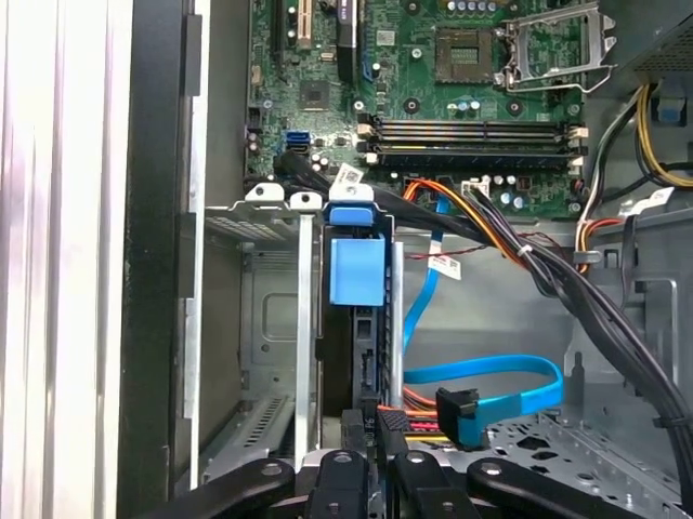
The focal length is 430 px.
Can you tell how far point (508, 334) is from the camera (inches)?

Approximately 13 inches.

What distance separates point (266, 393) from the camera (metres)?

Approximately 0.32 metres.

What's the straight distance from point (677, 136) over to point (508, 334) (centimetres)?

Approximately 20 centimetres.

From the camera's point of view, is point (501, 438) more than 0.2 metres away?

Yep.

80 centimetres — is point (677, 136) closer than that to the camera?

Yep.

